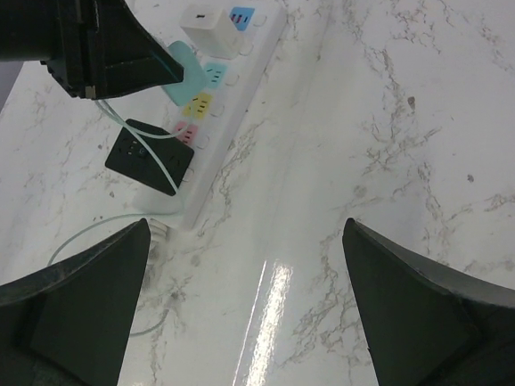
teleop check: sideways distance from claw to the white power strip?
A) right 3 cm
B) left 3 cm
B
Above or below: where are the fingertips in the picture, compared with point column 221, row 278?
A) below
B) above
B
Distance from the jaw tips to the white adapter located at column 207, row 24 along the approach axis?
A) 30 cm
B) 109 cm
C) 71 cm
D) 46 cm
A
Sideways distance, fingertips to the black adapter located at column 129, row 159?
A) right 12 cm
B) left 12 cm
B
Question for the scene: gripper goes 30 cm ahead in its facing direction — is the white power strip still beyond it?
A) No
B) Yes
A
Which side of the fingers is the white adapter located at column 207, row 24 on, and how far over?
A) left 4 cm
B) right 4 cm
A
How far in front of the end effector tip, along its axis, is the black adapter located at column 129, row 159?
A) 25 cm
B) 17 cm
B
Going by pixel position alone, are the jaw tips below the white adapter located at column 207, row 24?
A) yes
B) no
A
